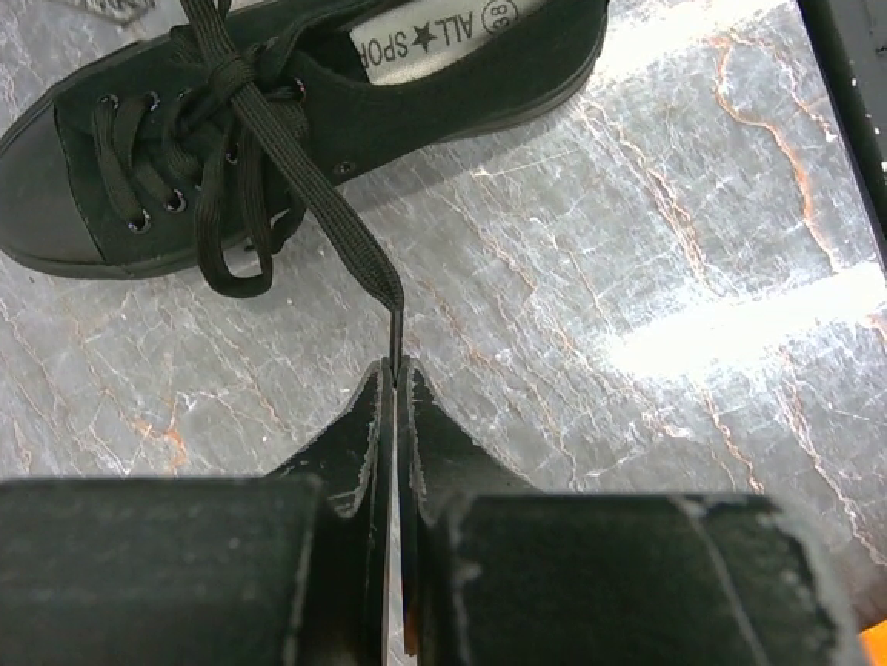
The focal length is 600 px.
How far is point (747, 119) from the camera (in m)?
0.218
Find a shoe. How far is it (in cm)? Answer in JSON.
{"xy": [191, 143], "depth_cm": 21.1}
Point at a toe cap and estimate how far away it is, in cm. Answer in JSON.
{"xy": [31, 213], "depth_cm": 22.8}
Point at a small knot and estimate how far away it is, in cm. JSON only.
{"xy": [232, 74], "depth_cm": 17.6}
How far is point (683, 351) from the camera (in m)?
0.231
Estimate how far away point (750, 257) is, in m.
0.222
